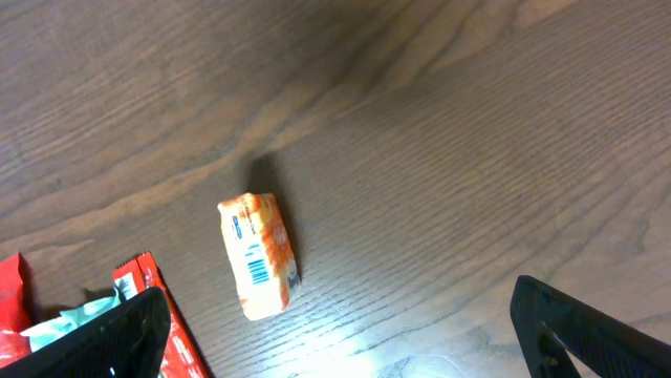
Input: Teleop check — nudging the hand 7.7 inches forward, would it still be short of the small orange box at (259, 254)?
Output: no
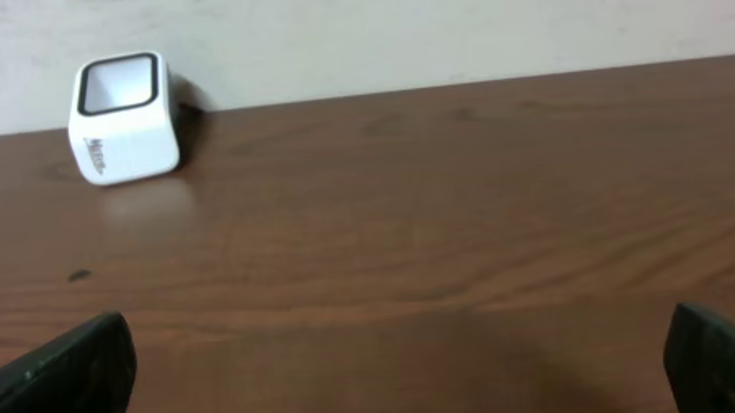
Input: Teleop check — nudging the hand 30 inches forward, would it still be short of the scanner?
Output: no
